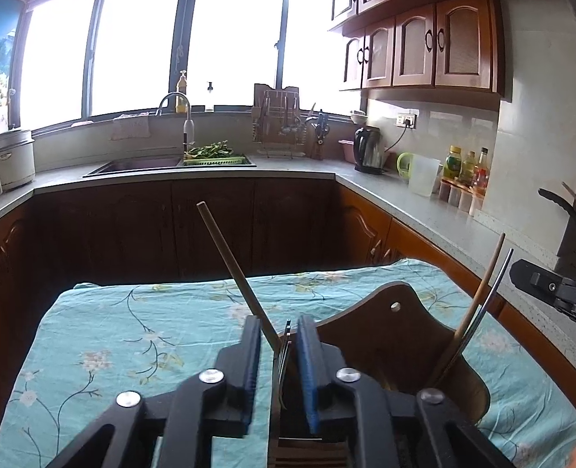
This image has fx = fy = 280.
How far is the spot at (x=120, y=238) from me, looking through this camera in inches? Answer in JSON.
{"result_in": 41.6}
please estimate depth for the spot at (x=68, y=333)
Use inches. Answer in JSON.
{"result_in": 11.3}
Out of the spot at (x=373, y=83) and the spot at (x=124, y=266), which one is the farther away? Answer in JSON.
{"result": "spot at (x=373, y=83)"}
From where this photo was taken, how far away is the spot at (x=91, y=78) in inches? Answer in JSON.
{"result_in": 47.6}
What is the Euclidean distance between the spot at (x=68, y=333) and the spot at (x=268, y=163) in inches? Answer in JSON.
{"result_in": 44.0}
